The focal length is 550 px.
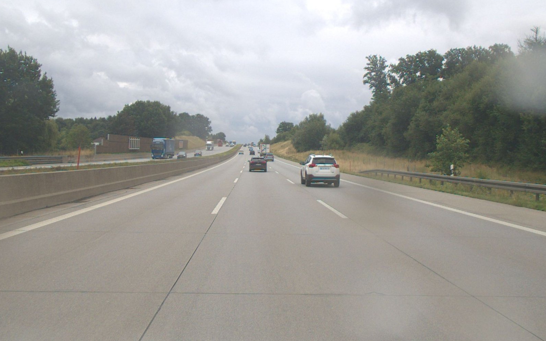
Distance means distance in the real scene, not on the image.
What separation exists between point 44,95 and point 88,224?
6438cm

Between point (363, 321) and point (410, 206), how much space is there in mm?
13362

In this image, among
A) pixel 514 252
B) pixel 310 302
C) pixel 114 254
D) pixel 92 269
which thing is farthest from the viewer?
pixel 514 252

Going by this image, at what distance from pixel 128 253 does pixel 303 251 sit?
2.80 m

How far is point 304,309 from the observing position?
5.72 meters

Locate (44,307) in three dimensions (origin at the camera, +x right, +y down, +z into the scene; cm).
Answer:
(-228, 131, 552)

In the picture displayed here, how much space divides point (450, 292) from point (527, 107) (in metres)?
52.8

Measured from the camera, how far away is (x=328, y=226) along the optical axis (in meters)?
12.5

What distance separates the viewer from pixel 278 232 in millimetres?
11423

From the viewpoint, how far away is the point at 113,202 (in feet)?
58.2

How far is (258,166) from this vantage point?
170 feet

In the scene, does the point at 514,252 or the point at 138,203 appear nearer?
the point at 514,252

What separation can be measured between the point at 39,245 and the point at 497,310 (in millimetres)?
7250

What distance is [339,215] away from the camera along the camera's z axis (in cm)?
1489

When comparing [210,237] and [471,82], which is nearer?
[210,237]

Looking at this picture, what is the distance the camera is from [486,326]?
17.1 ft

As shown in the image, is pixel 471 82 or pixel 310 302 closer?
pixel 310 302

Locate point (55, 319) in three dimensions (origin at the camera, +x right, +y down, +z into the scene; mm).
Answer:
(-2041, 1333, 5215)

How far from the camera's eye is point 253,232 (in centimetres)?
1137

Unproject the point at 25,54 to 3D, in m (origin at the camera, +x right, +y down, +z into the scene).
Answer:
(-32.11, -14.26, 70.99)

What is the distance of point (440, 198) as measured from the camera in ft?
71.2

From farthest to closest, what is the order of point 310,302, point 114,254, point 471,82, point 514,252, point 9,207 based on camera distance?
1. point 471,82
2. point 9,207
3. point 514,252
4. point 114,254
5. point 310,302

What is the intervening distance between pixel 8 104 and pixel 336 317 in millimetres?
76585
